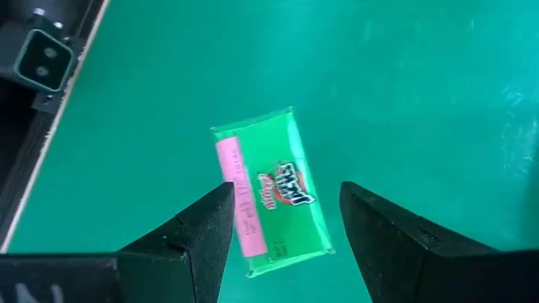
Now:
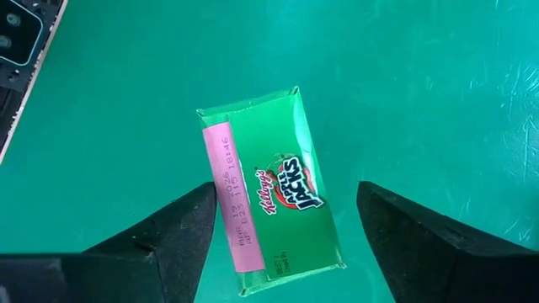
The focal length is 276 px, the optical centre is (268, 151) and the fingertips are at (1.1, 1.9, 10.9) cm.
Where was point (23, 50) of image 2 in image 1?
[56, 78]
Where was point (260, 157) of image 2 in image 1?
[262, 164]
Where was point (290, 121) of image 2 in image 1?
[286, 135]
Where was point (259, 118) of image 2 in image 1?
[261, 133]
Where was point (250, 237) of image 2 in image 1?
[255, 228]
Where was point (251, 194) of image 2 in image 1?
[255, 194]
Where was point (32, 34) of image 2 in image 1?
[64, 63]
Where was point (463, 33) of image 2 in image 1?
[446, 52]
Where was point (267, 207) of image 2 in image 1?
[267, 203]
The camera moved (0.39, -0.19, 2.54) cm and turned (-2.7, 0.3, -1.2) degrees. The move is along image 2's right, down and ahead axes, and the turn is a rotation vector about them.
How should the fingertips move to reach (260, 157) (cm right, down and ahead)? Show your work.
Same point in image 1: (262, 164)
Lens distortion: small
Corrected for the turn = (262, 164) rotated by (2.7, -0.3, 1.2) degrees = (260, 151)
Parallax in y = 151 - 157 = -6 px, too small to triangulate
Estimated depth: about 9.6 cm
Right of the camera = (x - centre x) * depth / focal length = (260 - 268) * 9.6 / 276 = -0.3 cm
Down from the camera = (y - centre y) * depth / focal length = (157 - 151) * 9.6 / 276 = 0.2 cm
From the fingertips = (right, down, depth) - fingertips = (-0.3, 0.2, 9.6) - (1.1, 1.9, 10.9) = (-1.4, -1.7, -1.3) cm
Between the fingers? no
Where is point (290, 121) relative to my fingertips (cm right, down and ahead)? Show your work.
Same point in image 1: (286, 135)
Lens distortion: small
Corrected for the turn = (286, 135) rotated by (2.7, -0.3, 1.2) degrees = (285, 122)
Parallax in x = 285 - 290 = -5 px, too small to triangulate
Estimated depth: about 9.9 cm
Right of the camera = (x - centre x) * depth / focal length = (290 - 268) * 9.9 / 276 = 0.8 cm
Down from the camera = (y - centre y) * depth / focal length = (121 - 151) * 9.9 / 276 = -1.1 cm
From the fingertips = (right, down, depth) - fingertips = (0.8, -1.1, 9.9) - (1.1, 1.9, 10.9) = (-0.3, -3.0, -1.0) cm
Between the fingers? no
